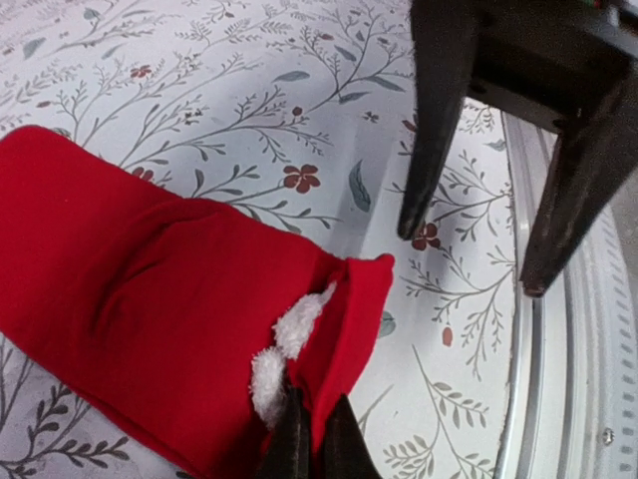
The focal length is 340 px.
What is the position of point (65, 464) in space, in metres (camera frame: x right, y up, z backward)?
(-0.082, -0.075, -0.072)

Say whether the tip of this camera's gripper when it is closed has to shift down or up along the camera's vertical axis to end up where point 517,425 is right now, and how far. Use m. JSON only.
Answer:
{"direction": "down", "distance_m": 0.031}

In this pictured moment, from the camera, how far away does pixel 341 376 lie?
0.092 meters

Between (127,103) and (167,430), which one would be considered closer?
(167,430)

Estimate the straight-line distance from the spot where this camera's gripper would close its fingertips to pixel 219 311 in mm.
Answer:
42

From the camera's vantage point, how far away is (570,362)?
0.450 ft

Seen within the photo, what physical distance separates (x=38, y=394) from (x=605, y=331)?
28.5 centimetres

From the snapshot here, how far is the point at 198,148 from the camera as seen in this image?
0.150m

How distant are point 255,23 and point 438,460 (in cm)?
29.3

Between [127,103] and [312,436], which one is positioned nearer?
[312,436]

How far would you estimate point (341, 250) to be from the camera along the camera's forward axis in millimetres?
139

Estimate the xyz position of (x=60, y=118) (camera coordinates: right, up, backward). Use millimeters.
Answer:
(-137, 63, -140)

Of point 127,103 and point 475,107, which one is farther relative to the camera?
point 475,107

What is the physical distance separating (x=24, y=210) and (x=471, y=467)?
20.2cm

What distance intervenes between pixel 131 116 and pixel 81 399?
0.134 meters

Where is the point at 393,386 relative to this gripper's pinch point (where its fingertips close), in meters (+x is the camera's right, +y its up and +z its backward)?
(0.028, -0.004, -0.021)

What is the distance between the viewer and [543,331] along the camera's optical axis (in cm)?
14.3

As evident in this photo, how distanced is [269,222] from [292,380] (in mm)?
68

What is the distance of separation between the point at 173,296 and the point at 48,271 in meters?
0.049

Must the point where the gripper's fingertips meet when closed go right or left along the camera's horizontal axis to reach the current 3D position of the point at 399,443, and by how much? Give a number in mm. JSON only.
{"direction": "right", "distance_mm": 29}

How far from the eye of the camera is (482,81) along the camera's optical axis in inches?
4.52

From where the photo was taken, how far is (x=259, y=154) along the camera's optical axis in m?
0.156

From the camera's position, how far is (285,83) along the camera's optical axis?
19.1cm

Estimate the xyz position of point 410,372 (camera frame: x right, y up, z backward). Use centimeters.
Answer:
(3.6, -5.2, -11.9)

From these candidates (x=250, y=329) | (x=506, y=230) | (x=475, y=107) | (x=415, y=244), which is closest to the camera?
(x=250, y=329)

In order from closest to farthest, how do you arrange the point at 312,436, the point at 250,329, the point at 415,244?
1. the point at 312,436
2. the point at 250,329
3. the point at 415,244

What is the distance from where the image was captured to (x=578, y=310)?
0.156m
